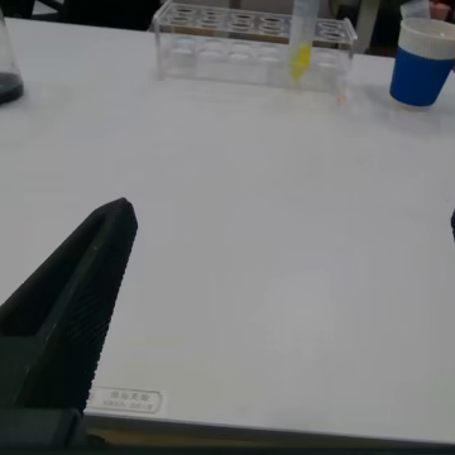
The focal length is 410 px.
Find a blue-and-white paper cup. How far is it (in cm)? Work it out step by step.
Position in the image: (434, 38)
Opposite edges: (396, 58), (452, 67)
Size in the image = sqrt((452 - 396)^2 + (67 - 58)^2) = 57 px
True size: about 6.5 cm
Distance from the camera = focal length * true size / size in the image = 410 * 6.5 / 57 = 46.8 cm
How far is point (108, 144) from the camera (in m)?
0.40
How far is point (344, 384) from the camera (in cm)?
24.0
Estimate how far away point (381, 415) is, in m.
0.23
